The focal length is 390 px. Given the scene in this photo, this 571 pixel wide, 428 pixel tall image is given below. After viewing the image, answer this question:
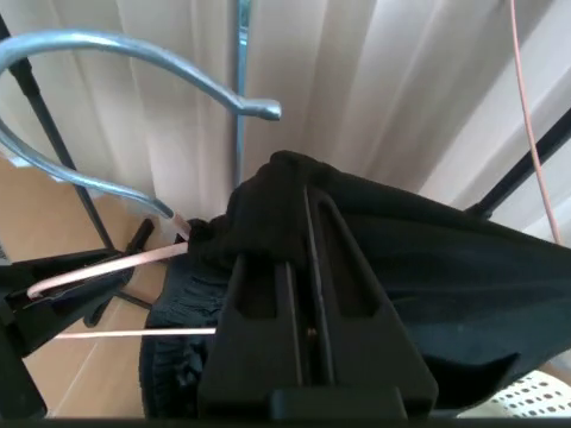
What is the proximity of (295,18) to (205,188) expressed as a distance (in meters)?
0.613

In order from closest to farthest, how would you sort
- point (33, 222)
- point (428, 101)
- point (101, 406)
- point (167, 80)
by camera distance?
point (428, 101)
point (167, 80)
point (101, 406)
point (33, 222)

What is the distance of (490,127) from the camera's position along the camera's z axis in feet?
2.076

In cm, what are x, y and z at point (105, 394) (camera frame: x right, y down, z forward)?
(-53.5, 53.4, 109.3)

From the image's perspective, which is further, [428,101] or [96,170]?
[96,170]

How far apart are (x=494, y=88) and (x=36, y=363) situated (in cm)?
133.2

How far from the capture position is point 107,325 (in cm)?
118.9

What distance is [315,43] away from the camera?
2.186 feet

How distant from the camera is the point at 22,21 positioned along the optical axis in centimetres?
80.0

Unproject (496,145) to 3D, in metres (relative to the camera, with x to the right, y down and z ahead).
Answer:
(0.357, -0.117, 0.671)

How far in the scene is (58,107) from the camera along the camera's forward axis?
3.354 feet

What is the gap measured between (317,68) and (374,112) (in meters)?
0.136

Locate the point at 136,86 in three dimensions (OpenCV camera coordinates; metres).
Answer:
(-0.333, -0.285, 0.829)

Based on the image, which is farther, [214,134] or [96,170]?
[96,170]

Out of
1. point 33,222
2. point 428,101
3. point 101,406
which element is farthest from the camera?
point 33,222

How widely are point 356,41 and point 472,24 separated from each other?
0.162 metres

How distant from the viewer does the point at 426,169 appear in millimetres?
749

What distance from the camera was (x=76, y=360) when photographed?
1122 mm

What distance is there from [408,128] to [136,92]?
59.4 cm

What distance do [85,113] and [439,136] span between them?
87.9 cm

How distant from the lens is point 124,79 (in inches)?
33.36

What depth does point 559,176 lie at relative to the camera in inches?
26.90

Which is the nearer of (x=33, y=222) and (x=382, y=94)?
(x=382, y=94)
